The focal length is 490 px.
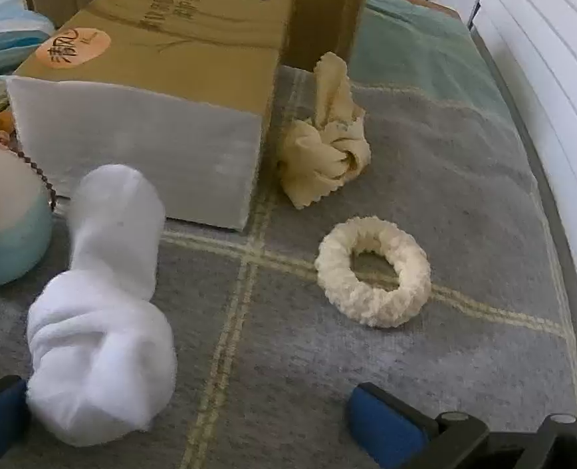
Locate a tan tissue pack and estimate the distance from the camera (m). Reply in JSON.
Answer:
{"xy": [155, 80], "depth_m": 0.160}

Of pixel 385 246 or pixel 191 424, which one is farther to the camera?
pixel 385 246

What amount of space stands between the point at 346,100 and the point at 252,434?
153 mm

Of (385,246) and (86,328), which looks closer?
(86,328)

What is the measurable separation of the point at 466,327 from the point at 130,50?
16.6 centimetres

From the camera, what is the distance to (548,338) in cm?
19.3

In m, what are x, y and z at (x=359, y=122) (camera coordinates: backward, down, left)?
(-0.227, -0.052, -0.034)

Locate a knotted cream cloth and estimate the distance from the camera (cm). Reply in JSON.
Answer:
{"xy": [325, 146], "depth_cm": 20.8}

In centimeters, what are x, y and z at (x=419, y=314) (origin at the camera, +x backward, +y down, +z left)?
(-18.7, 3.0, -5.1)

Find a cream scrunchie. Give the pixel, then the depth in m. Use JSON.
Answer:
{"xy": [373, 271], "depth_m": 0.195}

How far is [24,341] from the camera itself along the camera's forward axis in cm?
14.7

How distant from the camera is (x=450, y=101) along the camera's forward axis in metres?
0.30

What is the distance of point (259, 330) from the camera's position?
0.17 metres

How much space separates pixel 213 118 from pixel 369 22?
260mm

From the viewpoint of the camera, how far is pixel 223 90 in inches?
6.40

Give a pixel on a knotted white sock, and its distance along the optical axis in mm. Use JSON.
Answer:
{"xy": [102, 339], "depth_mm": 125}

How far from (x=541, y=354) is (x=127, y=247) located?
0.17 metres

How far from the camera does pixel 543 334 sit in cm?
19.4

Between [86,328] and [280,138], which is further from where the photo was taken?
[280,138]

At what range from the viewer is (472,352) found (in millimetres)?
180

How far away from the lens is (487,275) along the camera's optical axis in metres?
0.21
